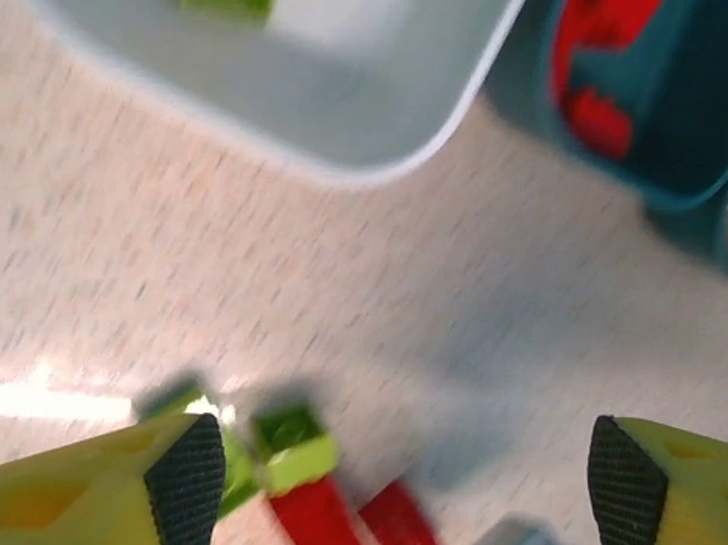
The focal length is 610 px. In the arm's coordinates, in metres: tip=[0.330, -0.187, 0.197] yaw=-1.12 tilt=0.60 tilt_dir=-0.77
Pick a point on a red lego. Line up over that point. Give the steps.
Red lego: at (392, 516)
Where the gripper would land: (158, 202)
Offset right in the image ≈ 0.099 m
Offset up in the image ≈ -0.189 m
Image right, in the arm's axes = (cos(yaw), sin(yaw)) = (cos(-1.12), sin(-1.12)) = (0.436, -0.900)
Image up, in the arm's axes = (-sin(yaw), cos(yaw)) = (0.900, 0.436)
Move = offset right * image right + offset up * image up = 0.099 * (0.436, -0.900) + (-0.189) * (0.900, 0.436) = (-0.127, -0.172) m
Target = tip + move = (0.330, -0.187) + (-0.127, -0.172) = (0.203, -0.359) m
Distance to move = sqrt((-0.127)^2 + (-0.172)^2) = 0.214 m
Lined up before the move (within 0.02 m)? 0.214 >= 0.02, so no
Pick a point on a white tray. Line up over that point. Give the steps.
White tray: at (364, 69)
Where the gripper would land: (158, 202)
Offset right in the image ≈ 0.092 m
Offset up in the image ≈ 0.050 m
Image right, in the arm's axes = (cos(yaw), sin(yaw)) = (cos(-1.12), sin(-1.12)) = (0.436, -0.900)
Image up, in the arm's axes = (-sin(yaw), cos(yaw)) = (0.900, 0.436)
Move = offset right * image right + offset up * image up = 0.092 * (0.436, -0.900) + 0.050 * (0.900, 0.436) = (0.085, -0.061) m
Target = tip + move = (0.330, -0.187) + (0.085, -0.061) = (0.415, -0.248) m
Distance to move = sqrt(0.085^2 + (-0.061)^2) = 0.105 m
Lined up before the move (within 0.02 m)? 0.105 >= 0.02, so no
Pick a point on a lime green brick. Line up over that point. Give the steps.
Lime green brick: at (295, 449)
Where the gripper would land: (158, 202)
Offset right in the image ≈ 0.039 m
Offset up in the image ≈ -0.114 m
Image right, in the arm's axes = (cos(yaw), sin(yaw)) = (cos(-1.12), sin(-1.12)) = (0.436, -0.900)
Image up, in the arm's axes = (-sin(yaw), cos(yaw)) = (0.900, 0.436)
Move = offset right * image right + offset up * image up = 0.039 * (0.436, -0.900) + (-0.114) * (0.900, 0.436) = (-0.086, -0.085) m
Target = tip + move = (0.330, -0.187) + (-0.086, -0.085) = (0.244, -0.272) m
Distance to move = sqrt((-0.086)^2 + (-0.085)^2) = 0.121 m
Lined up before the move (within 0.02 m)? 0.121 >= 0.02, so no
